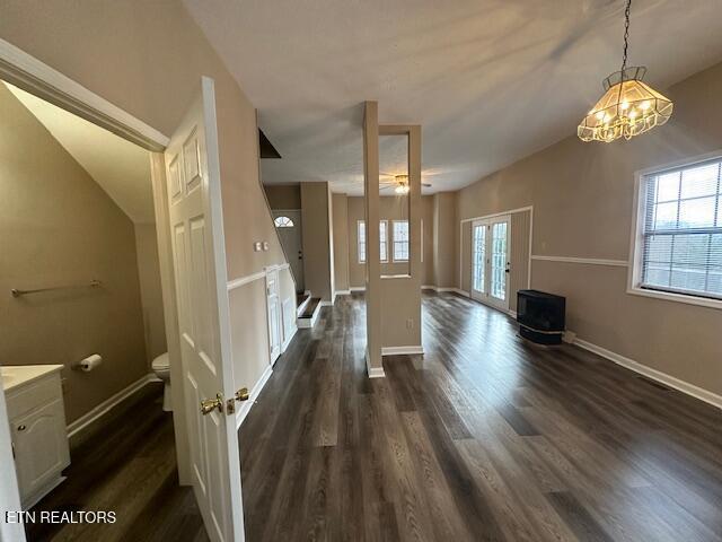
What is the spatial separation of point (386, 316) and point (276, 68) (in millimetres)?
2762

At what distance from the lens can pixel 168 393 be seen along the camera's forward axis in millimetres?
2451

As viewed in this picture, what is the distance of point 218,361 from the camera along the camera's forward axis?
99 cm

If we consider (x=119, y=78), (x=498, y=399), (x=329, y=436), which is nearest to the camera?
(x=119, y=78)

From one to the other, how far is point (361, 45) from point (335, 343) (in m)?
3.40

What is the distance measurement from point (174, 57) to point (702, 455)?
13.2 feet

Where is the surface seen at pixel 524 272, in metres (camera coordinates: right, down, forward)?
(2.85, 0.03, 5.02)

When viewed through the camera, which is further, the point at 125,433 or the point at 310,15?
the point at 125,433

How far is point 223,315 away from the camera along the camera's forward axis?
96 centimetres

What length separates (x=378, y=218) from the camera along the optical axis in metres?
3.02

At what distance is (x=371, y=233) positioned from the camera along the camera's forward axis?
298 centimetres

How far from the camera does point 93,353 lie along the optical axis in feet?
7.55

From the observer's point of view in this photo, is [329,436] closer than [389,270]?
Yes

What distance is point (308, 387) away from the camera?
288 centimetres

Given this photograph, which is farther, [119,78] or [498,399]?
[498,399]

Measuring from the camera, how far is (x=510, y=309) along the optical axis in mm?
5469

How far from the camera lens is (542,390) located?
8.93ft

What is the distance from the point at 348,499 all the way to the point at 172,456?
49.6 inches

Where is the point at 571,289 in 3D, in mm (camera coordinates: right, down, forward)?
(2915, 258, 3975)

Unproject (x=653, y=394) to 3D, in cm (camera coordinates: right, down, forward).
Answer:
(266, 112, 261)

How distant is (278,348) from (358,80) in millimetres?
2999

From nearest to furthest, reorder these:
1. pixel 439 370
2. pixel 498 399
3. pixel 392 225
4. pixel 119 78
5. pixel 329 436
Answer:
pixel 119 78 < pixel 329 436 < pixel 498 399 < pixel 439 370 < pixel 392 225

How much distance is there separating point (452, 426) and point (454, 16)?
2835mm
